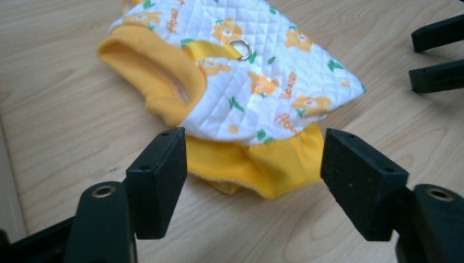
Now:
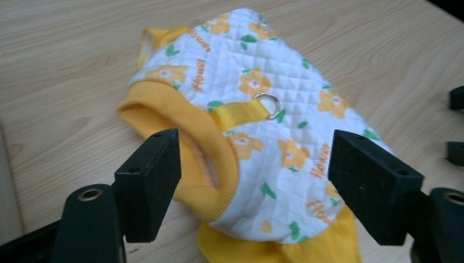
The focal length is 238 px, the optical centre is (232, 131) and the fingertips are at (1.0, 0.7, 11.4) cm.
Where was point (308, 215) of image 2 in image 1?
[275, 126]
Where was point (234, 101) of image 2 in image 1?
[206, 40]
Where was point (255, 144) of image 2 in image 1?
[224, 68]
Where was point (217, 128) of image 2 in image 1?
[190, 60]
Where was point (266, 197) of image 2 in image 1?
[234, 109]
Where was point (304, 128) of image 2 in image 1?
[273, 63]
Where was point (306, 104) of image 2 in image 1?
[275, 43]
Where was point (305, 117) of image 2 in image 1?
[274, 53]
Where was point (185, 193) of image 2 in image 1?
[156, 101]
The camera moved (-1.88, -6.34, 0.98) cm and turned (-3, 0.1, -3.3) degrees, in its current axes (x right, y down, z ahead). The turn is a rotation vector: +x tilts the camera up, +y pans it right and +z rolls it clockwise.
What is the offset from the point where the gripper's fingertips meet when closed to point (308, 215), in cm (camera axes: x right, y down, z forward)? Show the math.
In image 1: (275, 126)
Lens distortion: small
Without the rotation = (275, 126) rotated by (3, -0.1, 3.3) degrees = (275, 116)
Parallax in y = 116 - 215 = -99 px
Pixels from centre = 116 - 131 = -15 px
Depth = (focal length * move down - pixels from centre * move ahead) / parallax = (238 * (-6.34) - (-15) * 0.98) / (-99) = (-1508.92 - (-14.7)) / (-99) = -1494.22 / (-99) = 15.1 cm
Right of the camera = (x - centre x) * depth / focal length = (308 - 232) * 15.1 / 238 = 4.8 cm
Down from the camera = (y - centre y) * depth / focal length = (215 - 131) * 15.1 / 238 = 5.3 cm
Offset = (right, down, depth) - fingertips = (4.8, 5.3, 15.1) - (1.0, 0.7, 11.4) = (3.8, 4.6, 3.7) cm
Between the fingers? no
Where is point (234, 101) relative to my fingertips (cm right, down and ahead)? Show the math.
In image 1: (206, 40)
Lens distortion: small
Without the rotation = (206, 40) rotated by (3, -0.1, 3.3) degrees = (211, 24)
Parallax in y = 24 - 101 = -77 px
Pixels from centre = 24 - 131 = -107 px
Depth = (focal length * move down - pixels from centre * move ahead) / parallax = (238 * (-6.34) - (-107) * 0.98) / (-77) = (-1508.92 - (-104.86)) / (-77) = -1404.06 / (-77) = 18.2 cm
Right of the camera = (x - centre x) * depth / focal length = (234 - 232) * 18.2 / 238 = 0.2 cm
Down from the camera = (y - centre y) * depth / focal length = (101 - 131) * 18.2 / 238 = -2.3 cm
Offset = (right, down, depth) - fingertips = (0.2, -2.3, 18.2) - (1.0, 0.7, 11.4) = (-0.8, -3.0, 6.8) cm
Between the fingers? no
